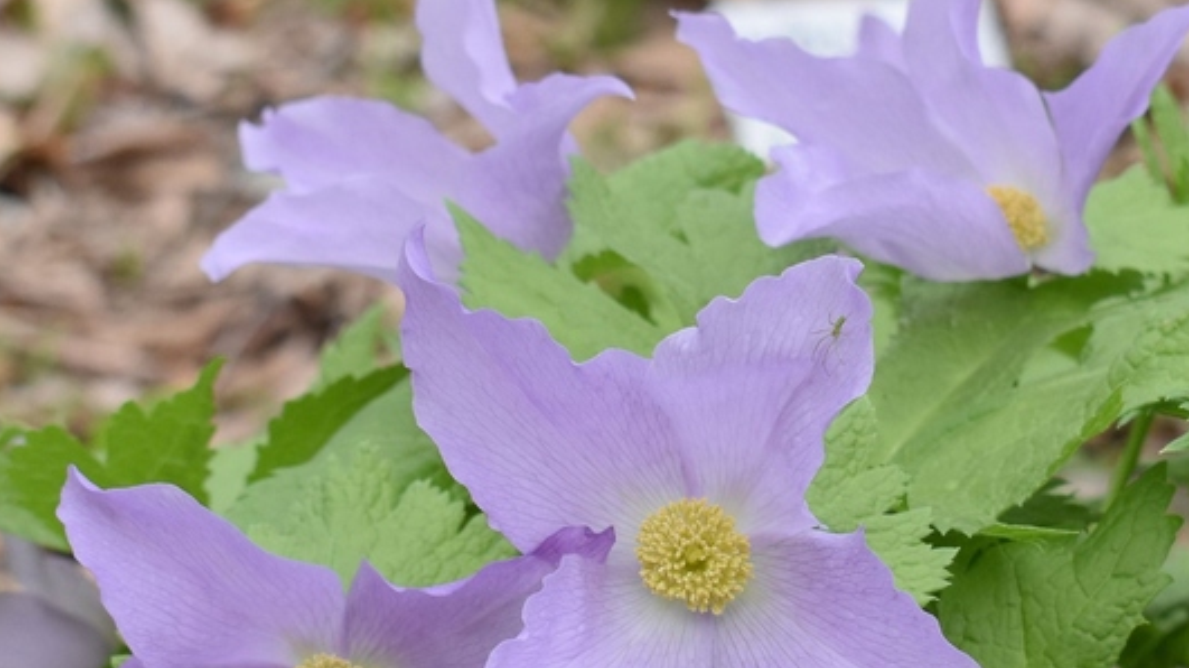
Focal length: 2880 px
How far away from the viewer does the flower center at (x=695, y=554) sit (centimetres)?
Around 32.1 centimetres.
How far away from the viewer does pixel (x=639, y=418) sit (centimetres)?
Around 31.9 centimetres.
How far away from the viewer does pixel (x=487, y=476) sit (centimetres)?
Around 31.8 centimetres.
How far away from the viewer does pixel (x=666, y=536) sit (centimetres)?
Around 32.3 centimetres.
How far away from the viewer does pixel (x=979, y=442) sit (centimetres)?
Around 34.3 centimetres.
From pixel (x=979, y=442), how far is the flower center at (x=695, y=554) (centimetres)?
Roughly 4.3 centimetres.
